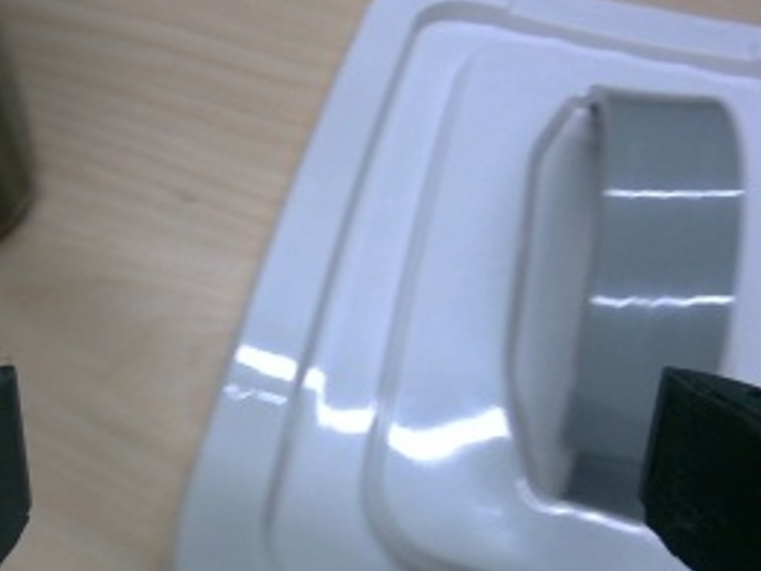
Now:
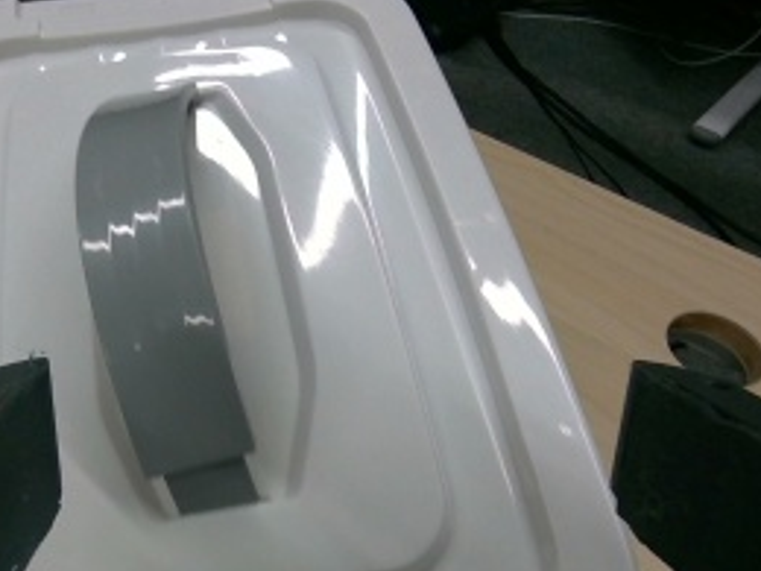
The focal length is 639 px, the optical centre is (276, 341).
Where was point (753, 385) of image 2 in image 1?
out of view
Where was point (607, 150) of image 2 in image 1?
out of view
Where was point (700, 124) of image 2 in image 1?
out of view
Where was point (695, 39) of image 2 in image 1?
out of view
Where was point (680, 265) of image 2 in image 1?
out of view
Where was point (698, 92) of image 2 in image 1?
out of view
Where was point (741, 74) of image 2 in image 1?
out of view
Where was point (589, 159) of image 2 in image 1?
out of view
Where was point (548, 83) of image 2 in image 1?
out of view
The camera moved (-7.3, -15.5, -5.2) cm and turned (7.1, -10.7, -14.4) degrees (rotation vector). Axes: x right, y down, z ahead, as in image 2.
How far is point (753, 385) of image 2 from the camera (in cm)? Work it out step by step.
Same point in image 1: out of view, so can't triangulate
Estimated depth ≈ 32.4 cm
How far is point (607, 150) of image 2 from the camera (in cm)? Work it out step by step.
Same point in image 1: out of view, so can't triangulate
Estimated depth ≈ 143.7 cm
